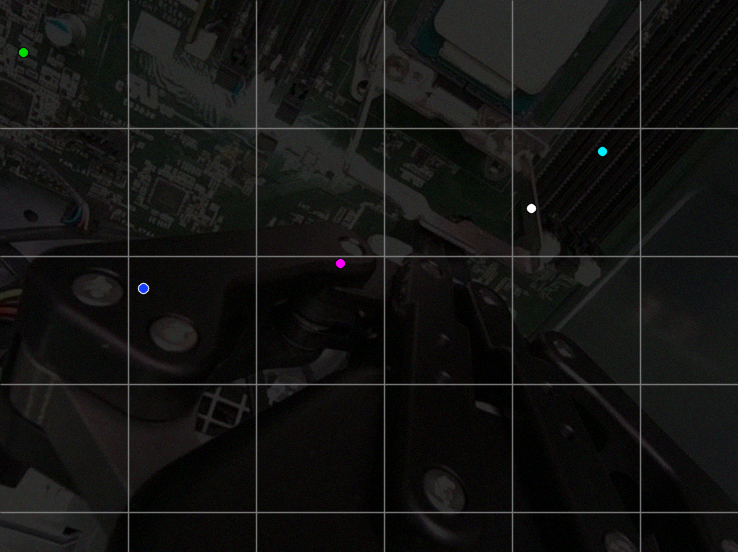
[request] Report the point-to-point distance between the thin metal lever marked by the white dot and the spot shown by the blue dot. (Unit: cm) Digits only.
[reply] 14.4
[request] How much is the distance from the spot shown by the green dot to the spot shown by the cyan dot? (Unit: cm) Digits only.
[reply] 20.0
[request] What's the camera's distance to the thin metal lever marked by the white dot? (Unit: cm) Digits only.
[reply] 18.5
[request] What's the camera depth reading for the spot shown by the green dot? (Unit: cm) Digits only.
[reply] 17.5
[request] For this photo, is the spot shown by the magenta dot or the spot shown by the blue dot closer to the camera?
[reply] spot shown by the blue dot
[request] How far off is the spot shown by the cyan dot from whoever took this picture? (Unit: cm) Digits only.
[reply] 18.5
